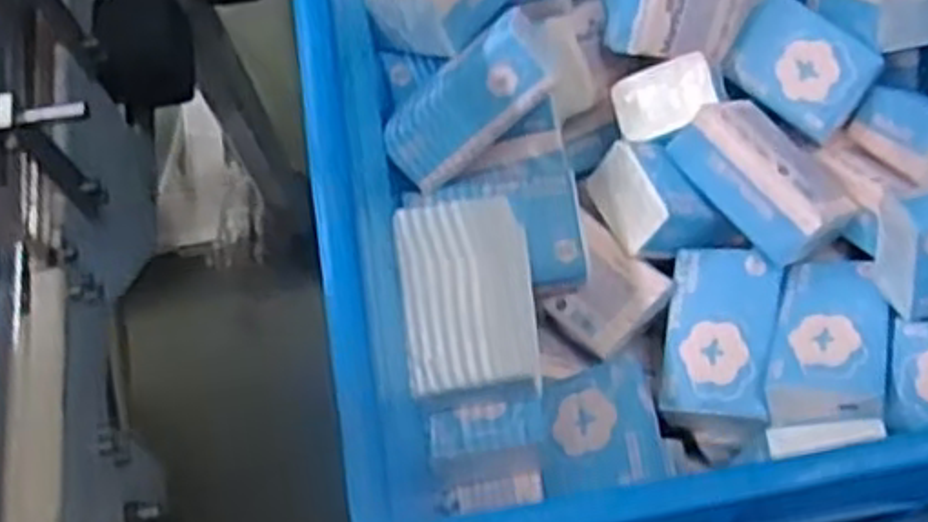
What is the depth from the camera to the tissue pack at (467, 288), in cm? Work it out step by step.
Edges: (455, 200), (478, 394)
True span across the view ~ 14.3 cm
Span in pixels = sqrt((478 - 455)**2 + (394 - 200)**2) = 195 px
Focal length ~ 1070 px
Depth = focal length * true span / span in pixels = 1070 * 14.3 / 195 = 78.5 cm
